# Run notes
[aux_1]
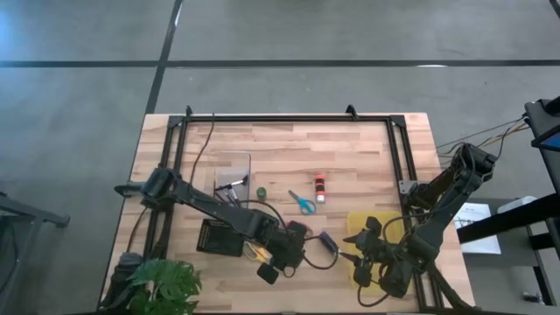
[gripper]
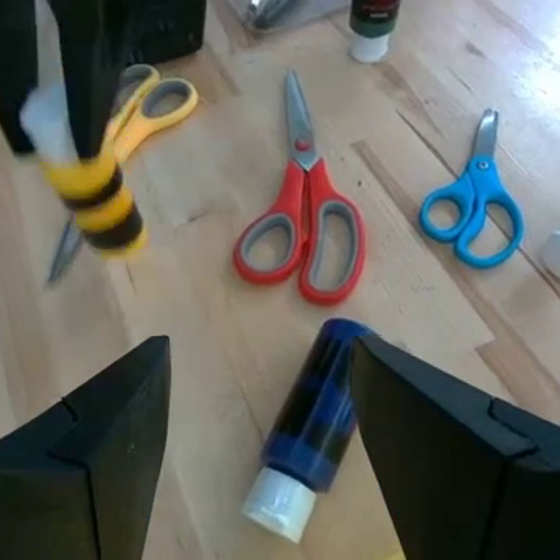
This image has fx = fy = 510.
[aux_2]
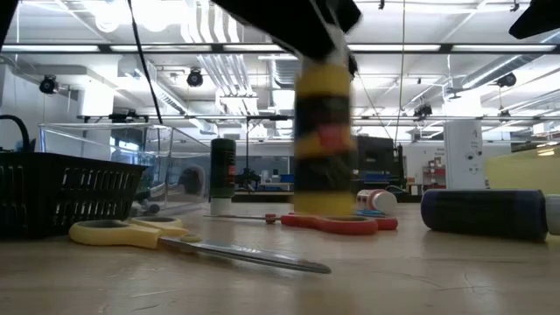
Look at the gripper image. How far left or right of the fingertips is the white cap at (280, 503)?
Right 13 millimeters

